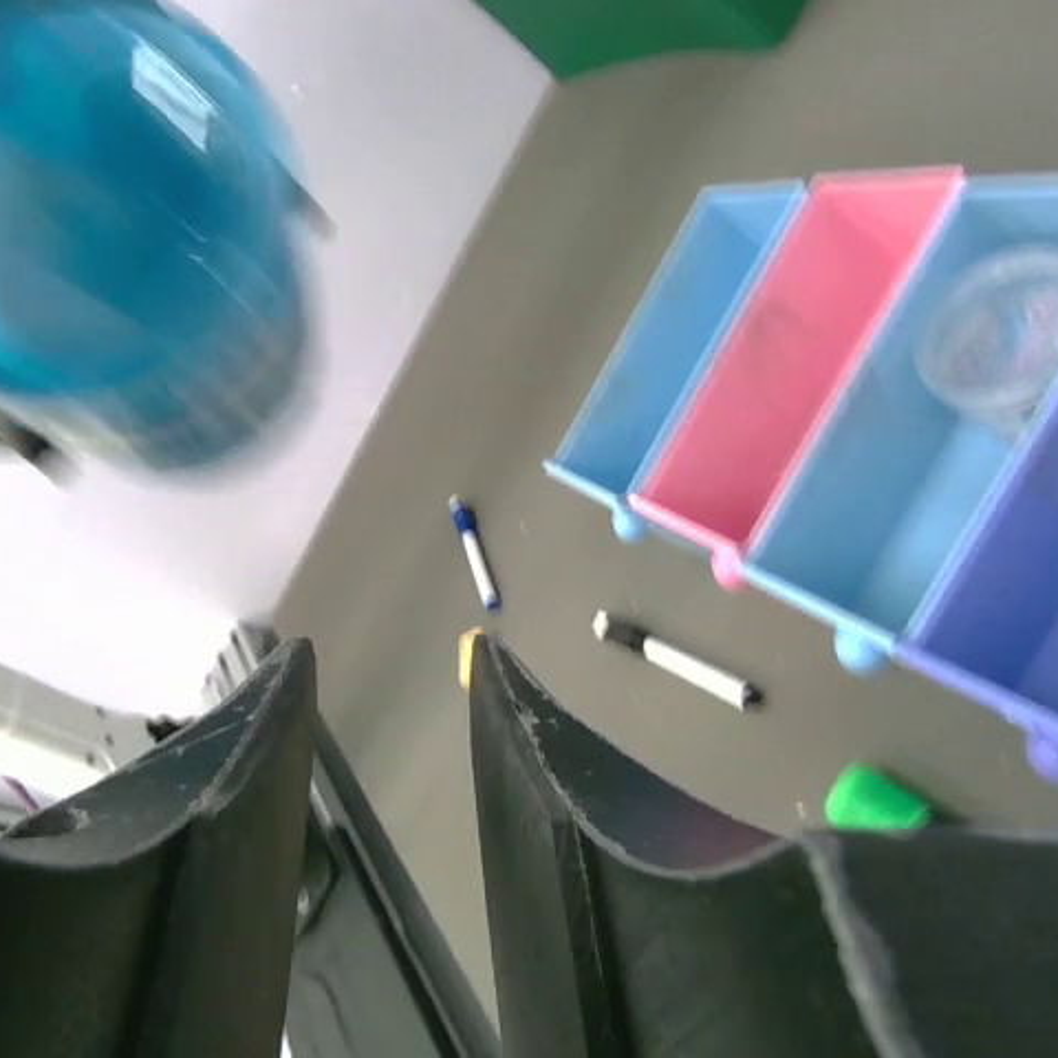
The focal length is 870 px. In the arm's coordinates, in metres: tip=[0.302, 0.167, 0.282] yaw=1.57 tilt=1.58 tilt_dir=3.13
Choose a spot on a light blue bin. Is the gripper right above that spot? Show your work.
Light blue bin: pixel (735, 225)
Spot straight below the gripper: (1038, 938)
Offset right in the picture: about 0.027 m (measured parallel to the ground, though from here the point appears left of the landing spot)
Offset up in the picture: about 0.335 m
Picture right, in the arm's axes = (cos(yaw), sin(yaw)) = (cos(1.57), sin(1.57)) = (0.001, 1.000)
Picture up, in the arm's axes = (-sin(yaw), cos(yaw)) = (-1.000, 0.001)
Move = offset right * picture right + offset up * picture up = 0.027 * (0.001, 1.000) + 0.335 * (-1.000, 0.001) = (-0.335, 0.027) m
New position = tip + move = (0.302, 0.167) + (-0.335, 0.027) = (-0.033, 0.194) m
Distance to move = sqrt((-0.335)^2 + 0.027^2) = 0.336 m
Lined up (within 0.02 m)? 0.336 >= 0.02, so no
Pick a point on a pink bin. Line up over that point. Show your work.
Pink bin: pixel (862, 230)
Spot straight below the gripper: (1038, 938)
Offset right in the picture: about 0.073 m (measured parallel to the ground, though from here the point appears left of the landing spot)
Offset up in the picture: about 0.280 m
Picture right, in the arm's axes = (cos(yaw), sin(yaw)) = (cos(1.57), sin(1.57)) = (0.001, 1.000)
Picture up, in the arm's axes = (-sin(yaw), cos(yaw)) = (-1.000, 0.001)
Move = offset right * picture right + offset up * picture up = 0.073 * (0.001, 1.000) + 0.280 * (-1.000, 0.001) = (-0.280, 0.073) m
New position = tip + move = (0.302, 0.167) + (-0.280, 0.073) = (0.022, 0.240) m
Distance to move = sqrt((-0.280)^2 + 0.073^2) = 0.289 m
Lined up to begin with (within 0.02 m)? 0.289 >= 0.02, so no
